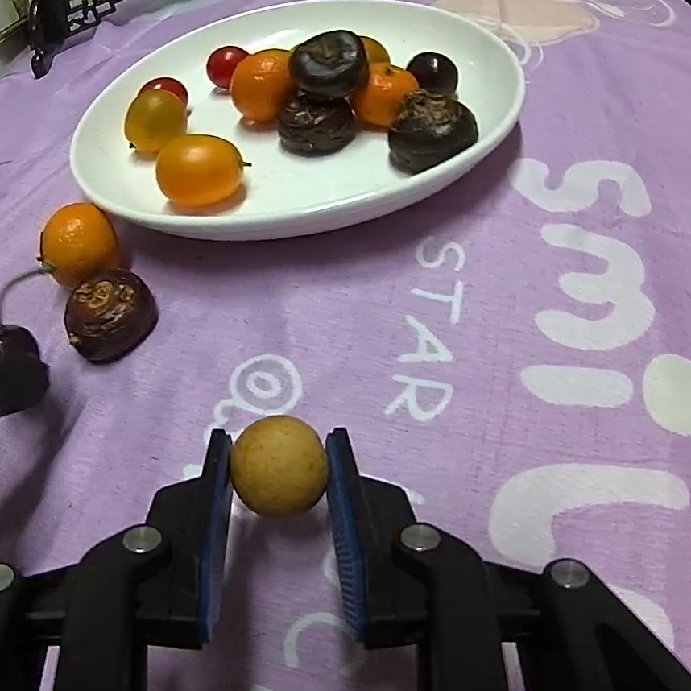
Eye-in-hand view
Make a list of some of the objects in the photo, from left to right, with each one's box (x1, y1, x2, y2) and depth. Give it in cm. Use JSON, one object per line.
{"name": "small orange citrus fruit", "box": [38, 202, 120, 289], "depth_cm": 19.8}
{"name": "dark brown water chestnut", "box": [64, 269, 158, 363], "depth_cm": 18.6}
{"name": "yellow-orange tomato", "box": [124, 89, 187, 155], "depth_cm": 25.0}
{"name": "yellow-orange tomato", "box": [155, 134, 246, 208], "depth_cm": 20.9}
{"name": "red cherry tomato", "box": [206, 46, 248, 89], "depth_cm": 28.3}
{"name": "small orange citrus fruit", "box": [230, 49, 295, 123], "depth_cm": 24.1}
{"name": "dark brown water chestnut", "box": [278, 93, 358, 155], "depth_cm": 22.7}
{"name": "dark brown water chestnut", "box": [289, 31, 368, 98], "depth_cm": 21.3}
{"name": "small orange citrus fruit", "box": [352, 63, 419, 129], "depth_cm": 22.7}
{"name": "dark brown water chestnut", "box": [388, 89, 478, 173], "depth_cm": 19.4}
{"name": "dark purple grape", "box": [407, 52, 459, 96], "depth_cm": 23.3}

